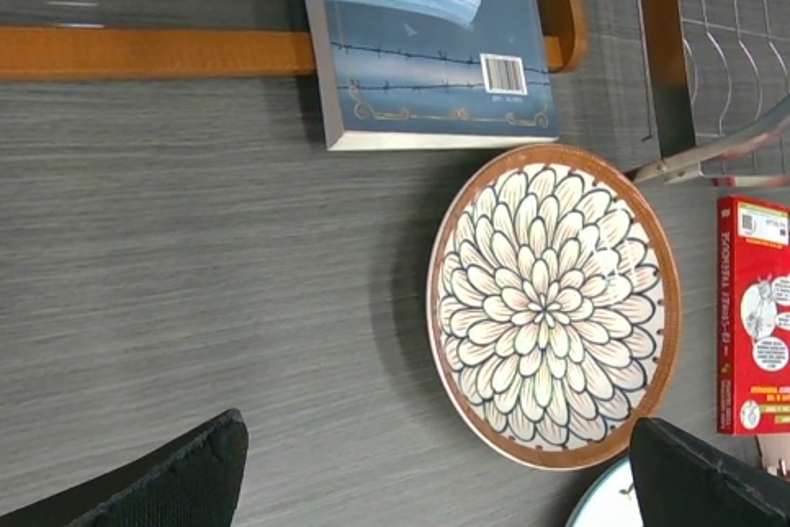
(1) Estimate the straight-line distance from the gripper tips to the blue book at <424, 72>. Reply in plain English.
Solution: approx 262mm
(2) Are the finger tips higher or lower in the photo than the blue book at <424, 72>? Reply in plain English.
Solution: The finger tips are lower in the photo.
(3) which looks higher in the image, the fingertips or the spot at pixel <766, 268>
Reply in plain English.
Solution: The spot at pixel <766, 268> is higher in the image.
